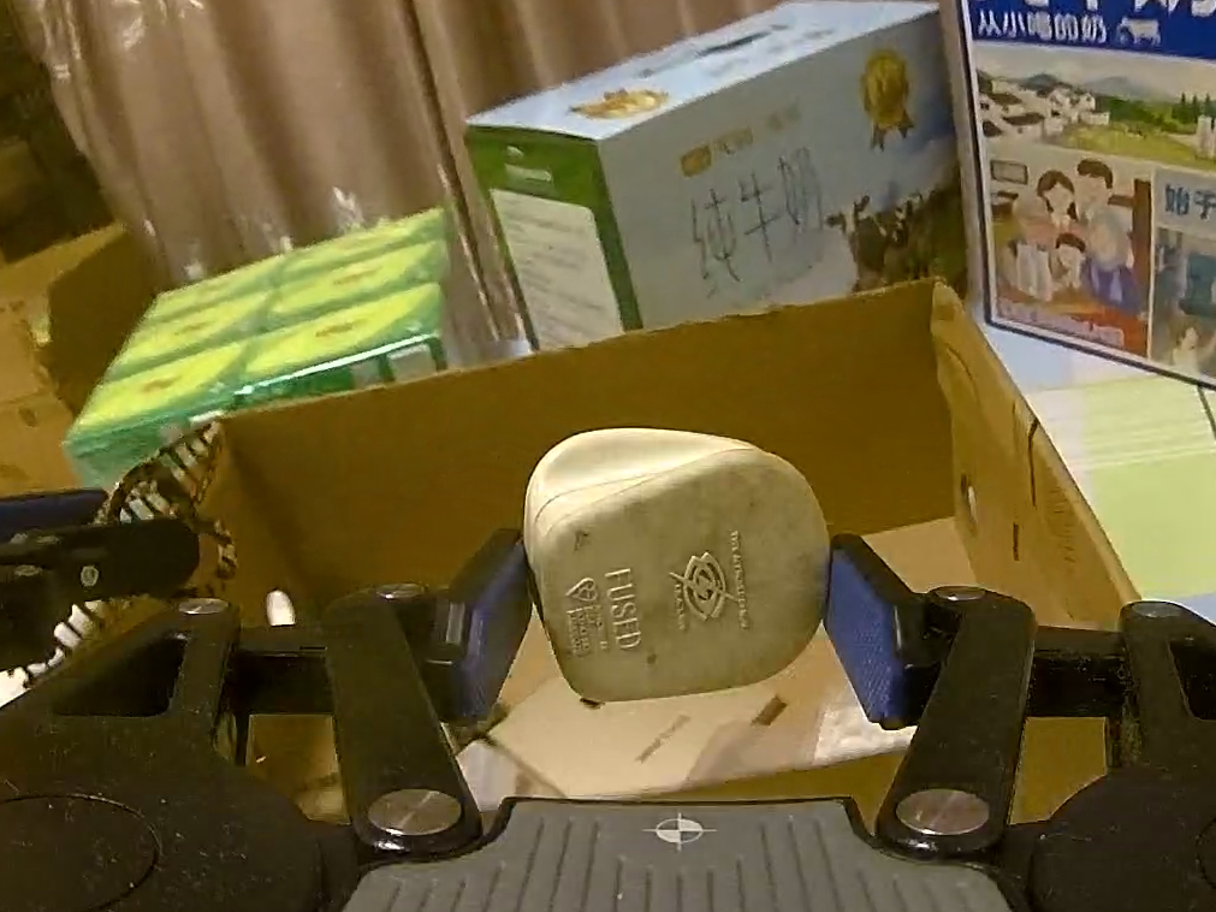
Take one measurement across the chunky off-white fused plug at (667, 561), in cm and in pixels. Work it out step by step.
Real span ≈ 4.2 cm
Endpoints: (532, 573), (828, 547)
Apparent span = √((828 − 532)² + (573 − 547)²) = 297 px
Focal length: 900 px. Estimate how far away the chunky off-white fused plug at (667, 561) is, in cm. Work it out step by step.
Depth = focal length × real span ÷ apparent span = 900 × 4.2 ÷ 297 = 12.7 cm
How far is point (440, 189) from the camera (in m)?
1.556
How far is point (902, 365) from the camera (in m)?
0.374
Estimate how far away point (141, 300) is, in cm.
116.2
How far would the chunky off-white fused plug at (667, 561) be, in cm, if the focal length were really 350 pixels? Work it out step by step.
Depth = focal length × real span ÷ apparent span = 350 × 4.2 ÷ 297 = 4.9 cm
